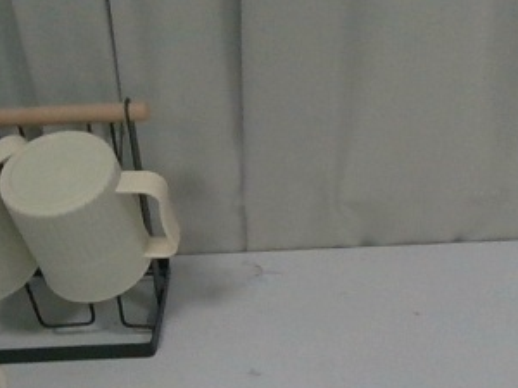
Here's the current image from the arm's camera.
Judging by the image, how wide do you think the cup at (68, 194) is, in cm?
9.4 cm

